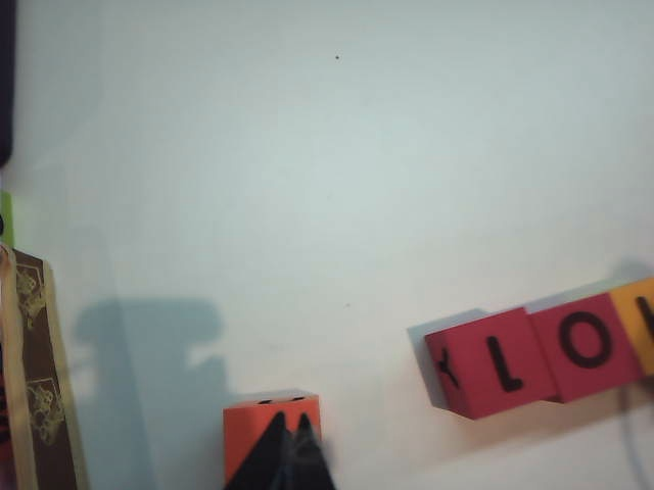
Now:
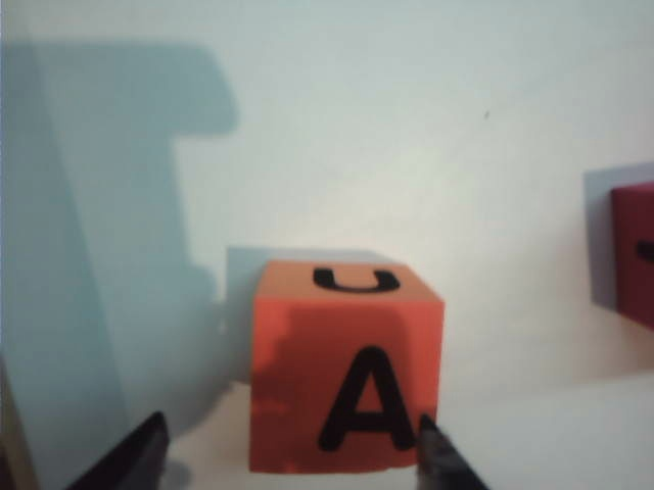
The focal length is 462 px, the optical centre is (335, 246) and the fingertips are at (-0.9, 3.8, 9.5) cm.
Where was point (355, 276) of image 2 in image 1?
[280, 399]
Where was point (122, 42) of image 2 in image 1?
[166, 298]
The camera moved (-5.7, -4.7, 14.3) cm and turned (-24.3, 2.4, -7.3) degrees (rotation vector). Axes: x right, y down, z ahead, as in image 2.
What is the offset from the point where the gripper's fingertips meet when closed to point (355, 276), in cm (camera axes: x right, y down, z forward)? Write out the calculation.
Match in image 1: (280, 399)
Lens distortion: small
Without the rotation = (280, 399) rotated by (24.3, -2.4, 7.3) degrees = (257, 189)
Shift in x = 257 − 355 = -98 px
Pixels from centre = 257 − 335 = -78 px
Depth = (focal length × move right − pixels from centre × move ahead) / shift = (462 × (-5.7) − (-78) × 14.3) / (-98) = (-2633.4 − (-1115.4)) / (-98) = -1518 / (-98) = 15.5 cm
Right of the camera = (x − centre x) × depth / focal length = (355 − 335) × 15.5 / 462 = 0.7 cm
Down from the camera = (y − centre y) × depth / focal length = (276 − 246) × 15.5 / 462 = 1.0 cm
Offset = (right, down, depth) − fingertips = (0.7, 1.0, 15.5) − (-0.9, 3.8, 9.5) = (1.6, -2.8, 6.0) cm
Would closing now pinch that exact spot? no
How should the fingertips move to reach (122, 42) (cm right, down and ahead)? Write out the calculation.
Match in image 1: (166, 298)
Lens distortion: small, but the shift is too small to rely on once the turn is undone
Depth by eye ≈ 16.0 cm
Right of the camera = (x − centre x) × depth / focal length = (122 − 335) × 16.0 / 462 = -7.4 cm
Down from the camera = (y − centre y) × depth / focal length = (42 − 246) × 16.0 / 462 = -7.1 cm
Offset = (right, down, depth) − fingertips = (-7.4, -7.1, 16.0) − (-0.9, 3.8, 9.5) = (-6.5, -10.9, 6.5) cm
Would closing now pinch that exact spot? no
